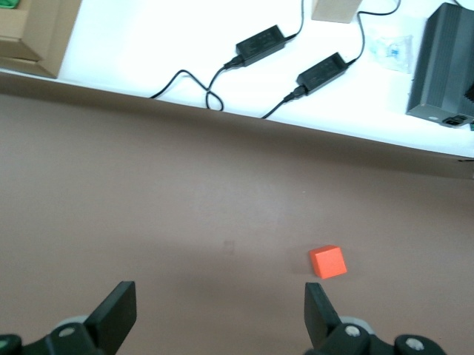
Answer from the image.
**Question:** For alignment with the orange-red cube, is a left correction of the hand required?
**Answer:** no

